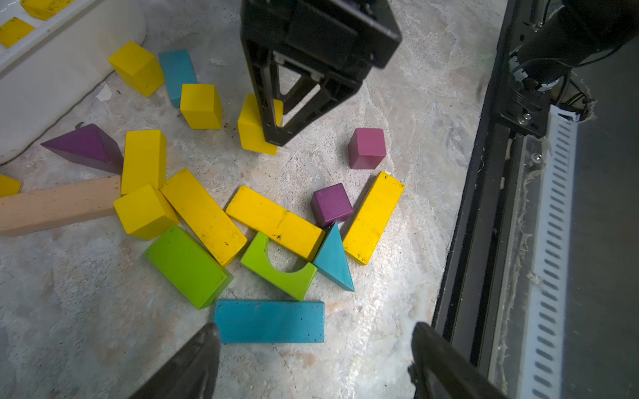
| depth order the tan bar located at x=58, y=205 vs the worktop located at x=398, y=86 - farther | the worktop |
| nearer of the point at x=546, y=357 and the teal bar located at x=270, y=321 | the teal bar located at x=270, y=321 |
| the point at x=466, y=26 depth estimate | 13.5 inches |
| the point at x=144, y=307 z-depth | 7.3 inches |
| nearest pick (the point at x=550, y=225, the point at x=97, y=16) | the point at x=97, y=16 |
